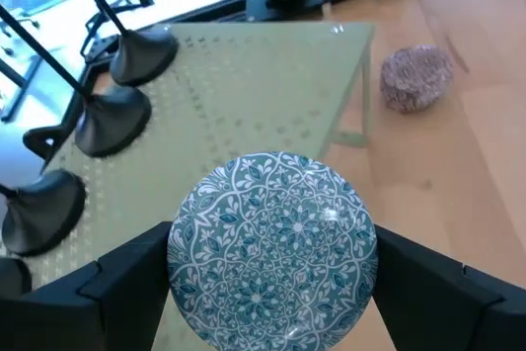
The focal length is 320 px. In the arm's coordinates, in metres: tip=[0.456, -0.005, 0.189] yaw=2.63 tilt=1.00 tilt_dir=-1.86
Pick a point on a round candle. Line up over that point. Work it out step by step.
Round candle: pixel (275, 227)
Going straight down, the gripper lands at: (267, 236)
Error right in the image ≈ 0.007 m
Error up in the image ≈ -0.006 m, ignoring height (the point only appears above the landing spot because of the viewpoint)
Image right, in the arm's axes = (cos(yaw), sin(yaw)) = (cos(2.63), sin(2.63)) = (-0.872, 0.490)
Image up, in the arm's axes = (-sin(yaw), cos(yaw)) = (-0.490, -0.872)
Move = error right × image right + error up × image up = 0.007 × (-0.872, 0.490) + (-0.006) × (-0.490, -0.872) = (-0.003, 0.009) m
Target = tip + move = (0.456, -0.005) + (-0.003, 0.009) = (0.453, 0.004) m
Distance to move = √((-0.003)² + 0.009²) = 0.009 m
Lined up before moving (within 0.02 m)? 0.009 < 0.02, so yes
